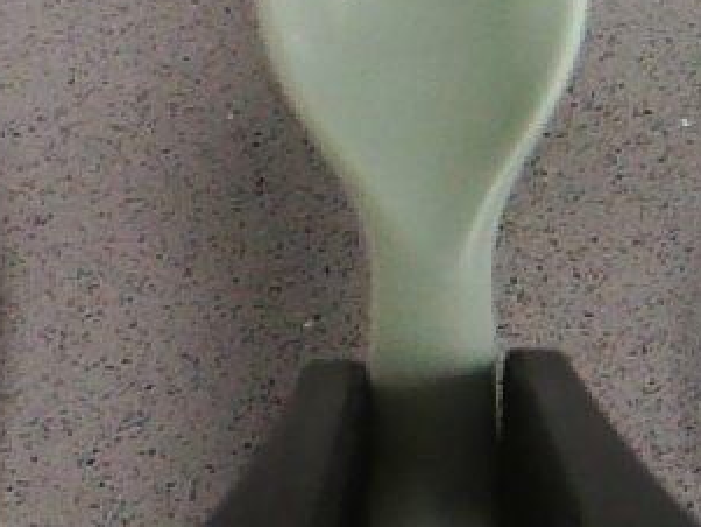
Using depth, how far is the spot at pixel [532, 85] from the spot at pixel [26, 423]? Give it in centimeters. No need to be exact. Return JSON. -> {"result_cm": 32}
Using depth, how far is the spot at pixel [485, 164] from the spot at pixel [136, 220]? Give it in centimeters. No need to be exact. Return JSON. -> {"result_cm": 32}
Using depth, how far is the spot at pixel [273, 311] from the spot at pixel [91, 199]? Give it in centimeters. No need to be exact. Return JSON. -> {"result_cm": 8}
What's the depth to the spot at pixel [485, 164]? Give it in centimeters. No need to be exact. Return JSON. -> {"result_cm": 12}
